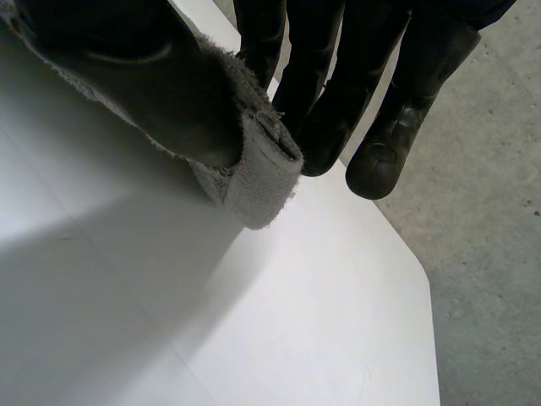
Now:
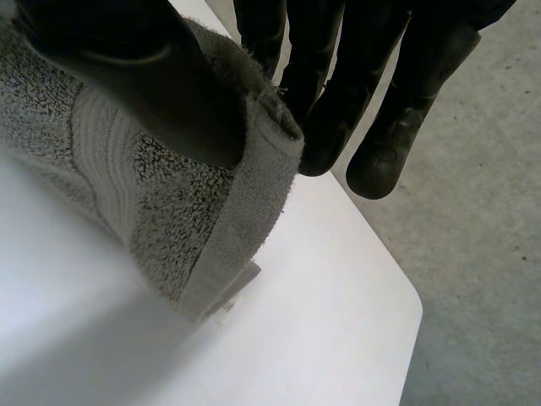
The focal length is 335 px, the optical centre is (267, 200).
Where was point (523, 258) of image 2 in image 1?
[536, 213]
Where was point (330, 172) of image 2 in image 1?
hidden
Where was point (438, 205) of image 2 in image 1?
[442, 161]
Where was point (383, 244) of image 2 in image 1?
[380, 212]
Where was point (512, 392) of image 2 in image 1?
[521, 358]
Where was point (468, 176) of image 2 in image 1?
[476, 125]
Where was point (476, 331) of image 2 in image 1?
[483, 298]
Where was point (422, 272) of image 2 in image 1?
[424, 240]
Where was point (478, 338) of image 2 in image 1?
[485, 306]
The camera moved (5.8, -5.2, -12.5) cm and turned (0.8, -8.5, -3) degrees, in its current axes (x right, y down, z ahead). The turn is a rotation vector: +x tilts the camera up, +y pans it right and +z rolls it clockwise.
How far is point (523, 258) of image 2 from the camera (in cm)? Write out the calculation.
Match in image 1: (536, 213)
Lens distortion: small
Corrected for the turn = (536, 213) rotated by (-0.8, 8.5, 3) degrees = (628, 238)
Parallax in x = 628 - 523 = 105 px
Pixels from centre = 628 - 267 = 361 px
Depth = (focal length * move right - pixels from centre * move ahead) / parallax = (335 * 5.8 - 361 * (-12.5)) / 105 = (1943 - (-4512.5)) / 105 = 6455.5 / 105 = 61.5 cm
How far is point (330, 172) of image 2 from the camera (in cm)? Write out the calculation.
Match in image 1: hidden, so can't triangulate
Depth: about 76.0 cm
